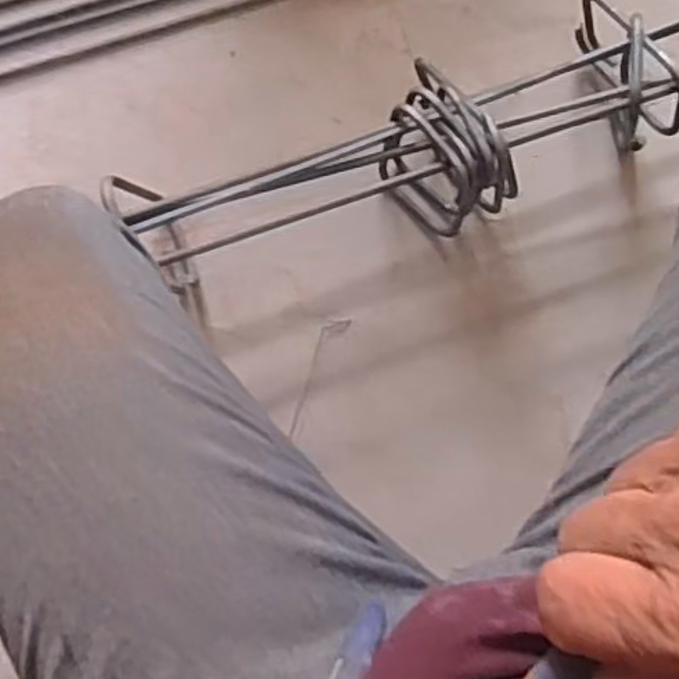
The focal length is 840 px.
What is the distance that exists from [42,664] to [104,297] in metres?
0.17

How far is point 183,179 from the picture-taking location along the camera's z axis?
706mm

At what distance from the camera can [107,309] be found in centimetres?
46.6

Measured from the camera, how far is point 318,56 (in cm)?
71.4

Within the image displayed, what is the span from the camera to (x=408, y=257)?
2.344 feet

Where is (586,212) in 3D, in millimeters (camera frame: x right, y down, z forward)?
(214, -113, 701)

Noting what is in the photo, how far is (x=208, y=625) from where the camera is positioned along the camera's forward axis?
0.43m

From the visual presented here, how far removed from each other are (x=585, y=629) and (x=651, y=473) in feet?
0.16

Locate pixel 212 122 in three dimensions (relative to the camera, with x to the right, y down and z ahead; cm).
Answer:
(-11.0, -19.3, 71.1)

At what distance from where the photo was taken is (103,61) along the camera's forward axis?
2.341 ft

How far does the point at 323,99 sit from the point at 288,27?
7.6 centimetres

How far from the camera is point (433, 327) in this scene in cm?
71.5

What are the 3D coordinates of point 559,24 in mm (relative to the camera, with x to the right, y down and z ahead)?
(198, -286, 702)

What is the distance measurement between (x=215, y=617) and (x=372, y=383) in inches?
12.09

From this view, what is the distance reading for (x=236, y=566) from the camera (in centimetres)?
44.1

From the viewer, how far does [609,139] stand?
27.56 inches
